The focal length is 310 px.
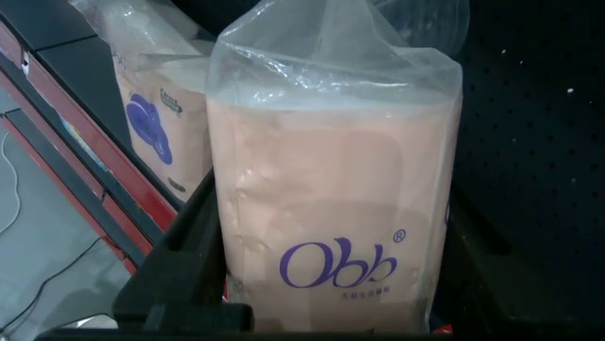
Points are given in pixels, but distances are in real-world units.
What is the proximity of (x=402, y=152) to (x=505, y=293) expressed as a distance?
0.039m

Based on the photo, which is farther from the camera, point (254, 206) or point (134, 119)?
point (134, 119)

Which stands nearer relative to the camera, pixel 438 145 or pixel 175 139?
pixel 438 145

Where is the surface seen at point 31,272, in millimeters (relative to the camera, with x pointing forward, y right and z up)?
(1128, -990, -373)

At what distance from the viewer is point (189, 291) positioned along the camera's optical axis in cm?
7.1

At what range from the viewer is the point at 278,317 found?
87mm

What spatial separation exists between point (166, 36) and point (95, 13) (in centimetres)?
8.6

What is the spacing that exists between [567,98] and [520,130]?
2.10 inches

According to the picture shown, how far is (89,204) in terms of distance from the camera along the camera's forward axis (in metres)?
1.147

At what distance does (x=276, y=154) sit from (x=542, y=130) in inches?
15.30

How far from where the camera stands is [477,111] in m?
0.376

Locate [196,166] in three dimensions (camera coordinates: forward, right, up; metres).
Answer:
(0.326, -0.111, 0.004)

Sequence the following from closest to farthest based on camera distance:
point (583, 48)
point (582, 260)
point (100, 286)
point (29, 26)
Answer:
1. point (583, 48)
2. point (582, 260)
3. point (29, 26)
4. point (100, 286)

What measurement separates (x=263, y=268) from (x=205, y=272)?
0.049ft

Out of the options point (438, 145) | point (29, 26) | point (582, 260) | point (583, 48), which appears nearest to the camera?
point (438, 145)

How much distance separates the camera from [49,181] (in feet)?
4.193

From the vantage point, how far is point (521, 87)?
1.100 ft

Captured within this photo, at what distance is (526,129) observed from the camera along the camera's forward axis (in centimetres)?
35.4

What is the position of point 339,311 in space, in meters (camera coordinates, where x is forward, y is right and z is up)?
(0.085, 0.011, -0.039)

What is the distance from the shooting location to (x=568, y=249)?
1.301 feet

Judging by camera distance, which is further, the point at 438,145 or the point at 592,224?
the point at 592,224

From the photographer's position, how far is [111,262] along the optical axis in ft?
3.858

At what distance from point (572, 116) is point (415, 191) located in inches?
14.04
